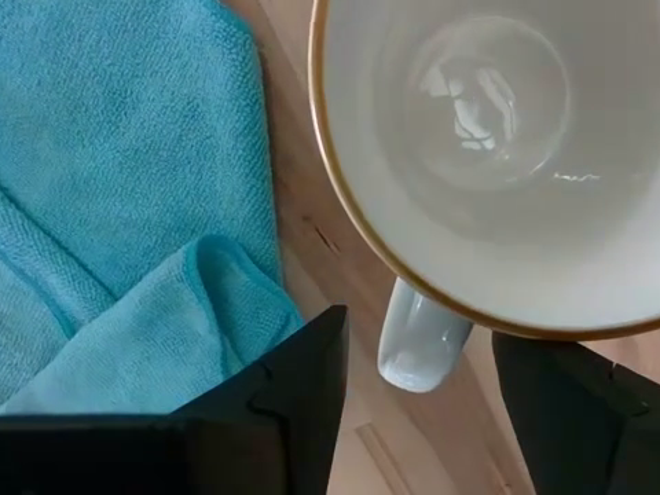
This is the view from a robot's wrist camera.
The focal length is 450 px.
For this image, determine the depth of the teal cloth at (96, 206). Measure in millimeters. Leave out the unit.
194
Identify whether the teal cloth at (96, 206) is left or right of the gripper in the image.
left
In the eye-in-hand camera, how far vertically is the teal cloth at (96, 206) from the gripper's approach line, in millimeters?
8 up
